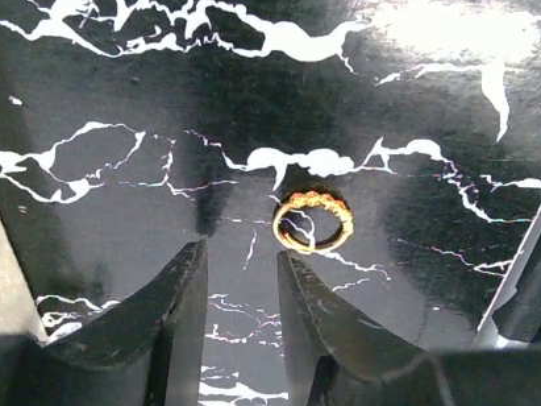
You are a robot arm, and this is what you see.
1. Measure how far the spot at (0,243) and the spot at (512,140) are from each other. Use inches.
~5.9 inches
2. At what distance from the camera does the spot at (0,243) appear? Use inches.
~6.0 inches
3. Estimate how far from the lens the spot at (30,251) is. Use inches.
~6.3 inches
